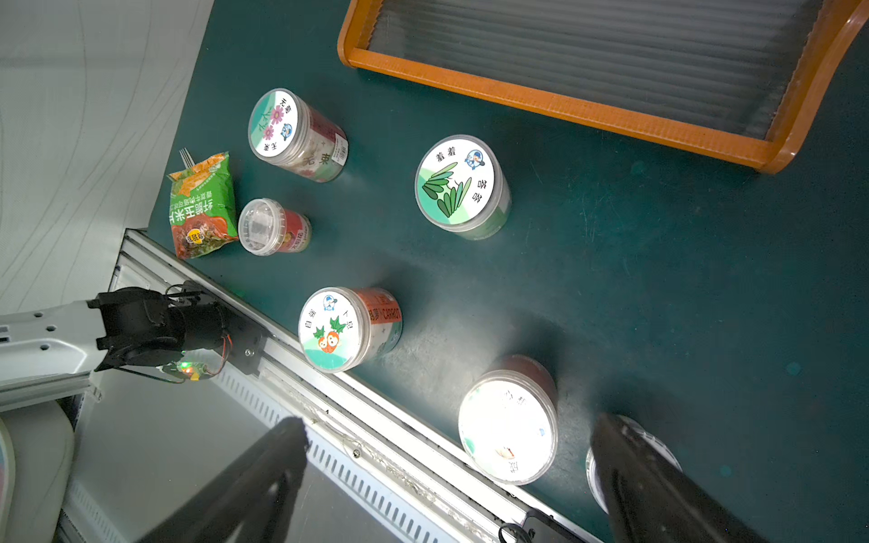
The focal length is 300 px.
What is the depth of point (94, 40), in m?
0.469
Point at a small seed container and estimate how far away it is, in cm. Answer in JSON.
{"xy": [351, 319], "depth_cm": 31.3}
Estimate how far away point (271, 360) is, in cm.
46.0
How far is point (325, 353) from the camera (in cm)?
32.0
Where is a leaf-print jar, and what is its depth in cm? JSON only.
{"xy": [294, 138], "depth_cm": 35.6}
